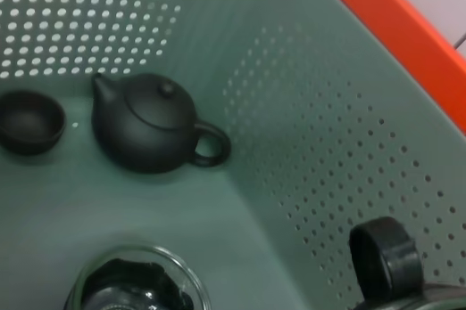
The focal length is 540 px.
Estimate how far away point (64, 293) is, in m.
0.32
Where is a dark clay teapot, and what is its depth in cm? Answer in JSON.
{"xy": [147, 127], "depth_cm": 38.3}
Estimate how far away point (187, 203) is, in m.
0.40
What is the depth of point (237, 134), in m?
0.43
